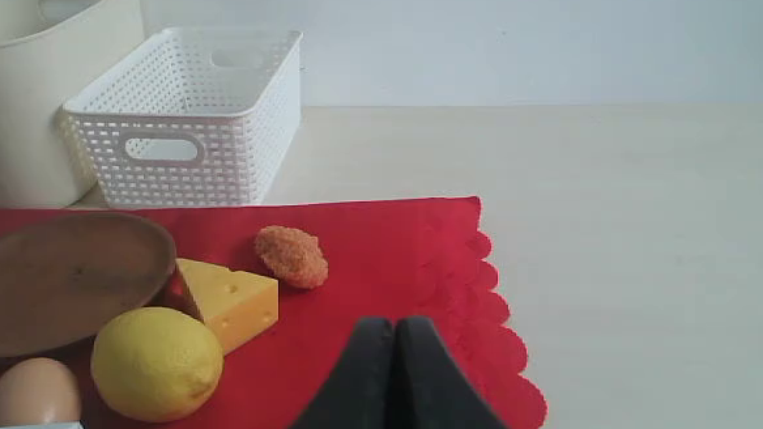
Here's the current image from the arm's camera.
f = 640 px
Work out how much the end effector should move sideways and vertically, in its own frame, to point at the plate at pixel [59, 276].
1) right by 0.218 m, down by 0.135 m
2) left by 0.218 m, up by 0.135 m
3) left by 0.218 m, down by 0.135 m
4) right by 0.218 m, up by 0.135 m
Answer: 3) left by 0.218 m, down by 0.135 m
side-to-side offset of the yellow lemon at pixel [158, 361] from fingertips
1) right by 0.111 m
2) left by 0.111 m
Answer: 2) left by 0.111 m
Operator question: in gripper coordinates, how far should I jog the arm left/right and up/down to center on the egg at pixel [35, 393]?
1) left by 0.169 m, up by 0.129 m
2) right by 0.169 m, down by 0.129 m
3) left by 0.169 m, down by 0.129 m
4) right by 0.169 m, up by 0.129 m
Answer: 3) left by 0.169 m, down by 0.129 m
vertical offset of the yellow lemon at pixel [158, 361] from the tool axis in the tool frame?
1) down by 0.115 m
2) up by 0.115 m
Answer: 1) down by 0.115 m
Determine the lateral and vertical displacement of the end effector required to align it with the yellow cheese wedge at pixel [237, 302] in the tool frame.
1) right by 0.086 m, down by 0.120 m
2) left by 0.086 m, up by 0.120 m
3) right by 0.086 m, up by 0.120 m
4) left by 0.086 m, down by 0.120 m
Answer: 4) left by 0.086 m, down by 0.120 m
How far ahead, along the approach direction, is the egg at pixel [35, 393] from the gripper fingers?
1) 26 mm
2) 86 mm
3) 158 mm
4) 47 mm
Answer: 3) 158 mm
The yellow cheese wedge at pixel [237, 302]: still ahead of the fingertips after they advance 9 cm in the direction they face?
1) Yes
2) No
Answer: 1) Yes
